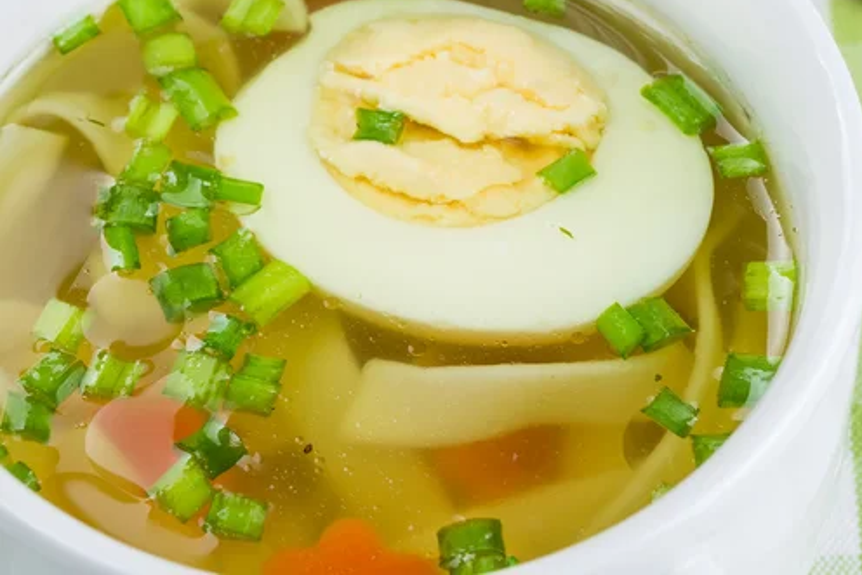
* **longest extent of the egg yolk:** 33 mm
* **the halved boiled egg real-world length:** 55 mm
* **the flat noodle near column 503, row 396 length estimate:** 36 mm
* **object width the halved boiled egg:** 36 mm
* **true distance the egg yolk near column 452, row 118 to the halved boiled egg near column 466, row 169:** 7 mm
